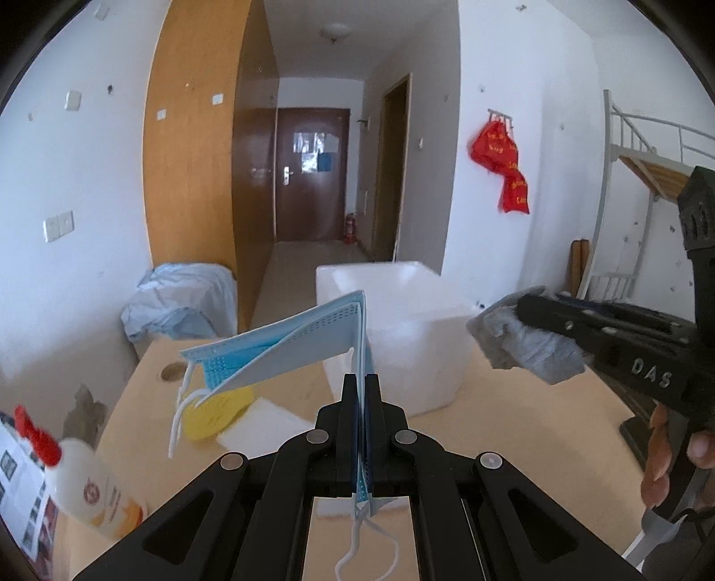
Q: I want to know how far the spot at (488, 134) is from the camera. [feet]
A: about 4.0 feet
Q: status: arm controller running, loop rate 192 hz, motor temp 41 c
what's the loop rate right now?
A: the loop rate is 192 hz.
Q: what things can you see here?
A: face mask, white box, bottle, grey cloth, bunk bed, door, hanging bags
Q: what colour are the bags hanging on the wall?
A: the bags on the wall are red.
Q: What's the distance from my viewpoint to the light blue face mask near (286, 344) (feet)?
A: about 0.4 feet
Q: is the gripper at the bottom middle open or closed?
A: closed, pinching something
